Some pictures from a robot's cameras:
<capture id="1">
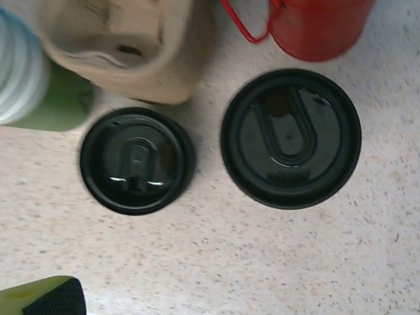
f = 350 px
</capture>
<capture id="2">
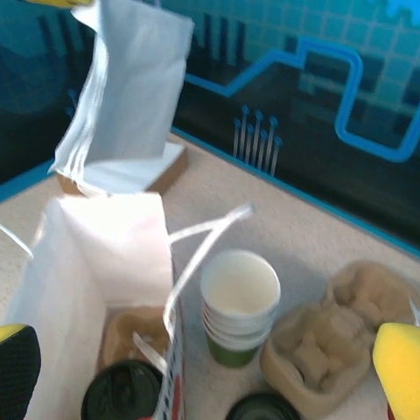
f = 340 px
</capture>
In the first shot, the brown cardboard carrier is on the left.
